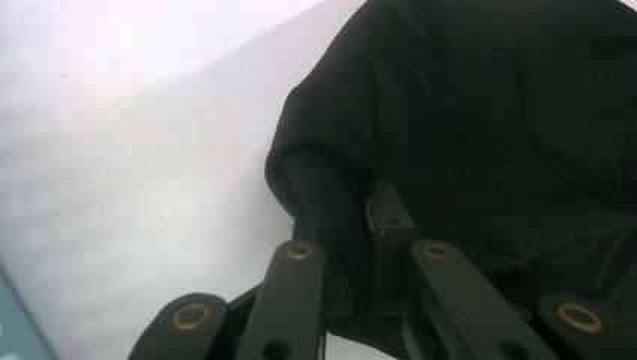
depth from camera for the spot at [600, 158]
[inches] 7.3 inches
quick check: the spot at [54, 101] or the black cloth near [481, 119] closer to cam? The spot at [54, 101]
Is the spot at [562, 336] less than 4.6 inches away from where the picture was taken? Yep
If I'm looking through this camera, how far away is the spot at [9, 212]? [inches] 5.4 inches
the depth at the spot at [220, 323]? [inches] 2.2 inches
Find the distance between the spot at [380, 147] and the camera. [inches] 6.2 inches
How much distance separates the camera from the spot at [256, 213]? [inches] 6.3 inches
